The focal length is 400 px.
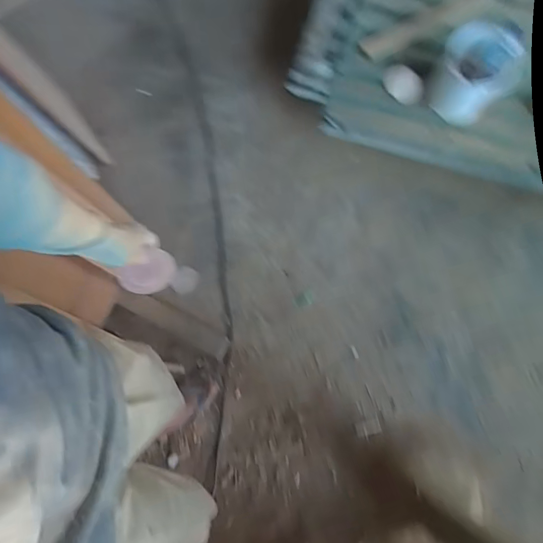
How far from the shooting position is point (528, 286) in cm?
151.2

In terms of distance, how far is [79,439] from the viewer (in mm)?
437

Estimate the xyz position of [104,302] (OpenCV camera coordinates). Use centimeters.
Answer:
(-48.3, 9.1, 117.2)

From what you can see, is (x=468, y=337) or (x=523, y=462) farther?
(x=468, y=337)

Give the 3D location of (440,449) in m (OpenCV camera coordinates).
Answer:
(0.606, 0.636, 1.447)

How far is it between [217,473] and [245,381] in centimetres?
27.1

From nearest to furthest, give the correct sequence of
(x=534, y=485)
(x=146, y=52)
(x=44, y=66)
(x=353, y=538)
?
(x=353, y=538), (x=534, y=485), (x=44, y=66), (x=146, y=52)

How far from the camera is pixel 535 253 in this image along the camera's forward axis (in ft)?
4.90

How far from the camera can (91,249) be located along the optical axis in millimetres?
552

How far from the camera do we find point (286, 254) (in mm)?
1458

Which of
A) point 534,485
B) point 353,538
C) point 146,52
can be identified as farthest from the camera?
point 146,52

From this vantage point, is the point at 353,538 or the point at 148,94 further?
the point at 148,94

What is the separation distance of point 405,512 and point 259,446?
43.9 cm

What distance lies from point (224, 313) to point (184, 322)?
0.445ft

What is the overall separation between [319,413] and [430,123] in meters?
0.99

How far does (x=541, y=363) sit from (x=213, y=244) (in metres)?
1.26

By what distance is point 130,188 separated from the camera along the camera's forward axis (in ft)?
4.71

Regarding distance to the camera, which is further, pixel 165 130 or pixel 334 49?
pixel 165 130

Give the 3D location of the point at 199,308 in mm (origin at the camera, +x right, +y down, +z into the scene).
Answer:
(-242, 122, 1358)

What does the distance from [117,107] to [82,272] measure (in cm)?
81.0

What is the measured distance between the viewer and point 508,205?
1.50 m

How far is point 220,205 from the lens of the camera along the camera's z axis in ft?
4.85

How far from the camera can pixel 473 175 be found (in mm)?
1416
